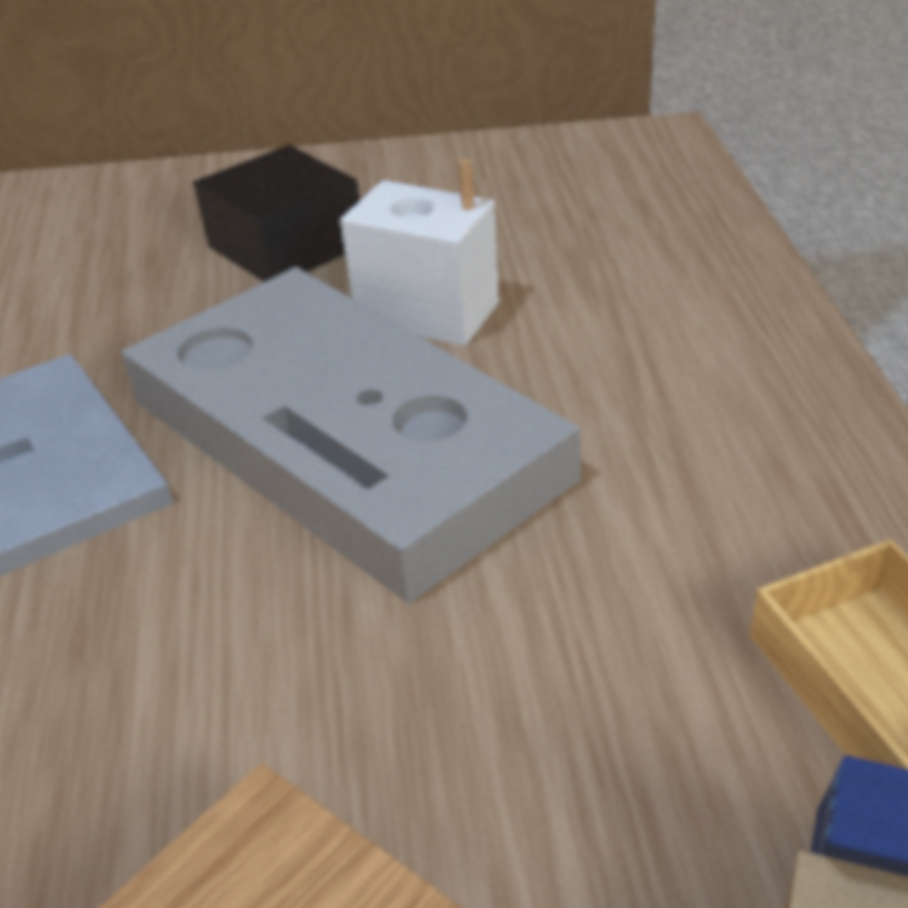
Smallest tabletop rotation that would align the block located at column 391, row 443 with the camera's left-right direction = 47 deg
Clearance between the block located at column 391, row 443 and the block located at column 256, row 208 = 3.9 centimeters
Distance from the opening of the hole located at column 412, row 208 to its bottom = 1.0 centimeters
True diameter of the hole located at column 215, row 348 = 3.6 centimeters
